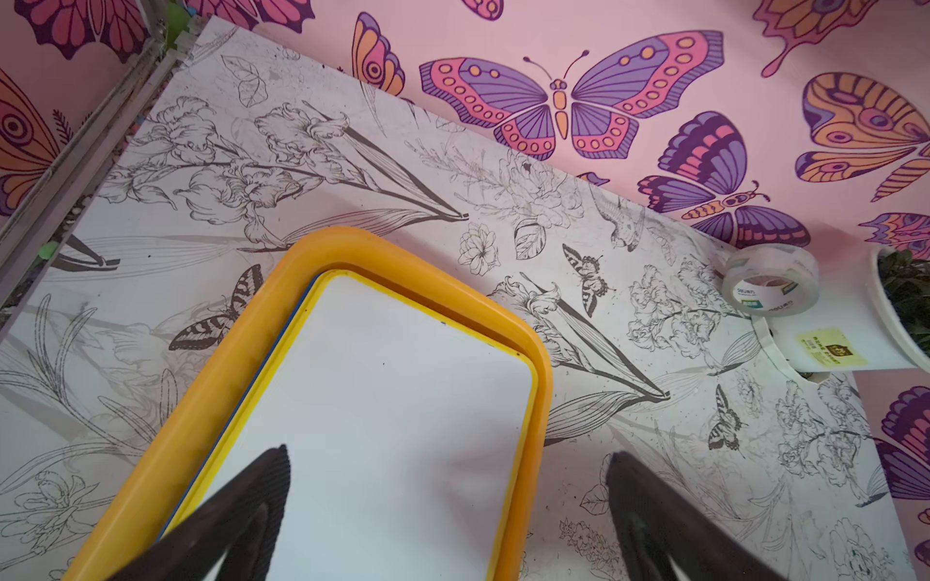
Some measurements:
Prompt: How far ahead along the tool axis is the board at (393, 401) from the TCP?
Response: 5 in

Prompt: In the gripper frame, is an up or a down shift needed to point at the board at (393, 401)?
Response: down

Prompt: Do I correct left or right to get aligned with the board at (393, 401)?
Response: left

